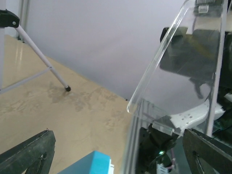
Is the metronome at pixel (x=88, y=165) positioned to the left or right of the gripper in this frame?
left
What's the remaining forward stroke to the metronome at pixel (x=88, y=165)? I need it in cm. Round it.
5 cm
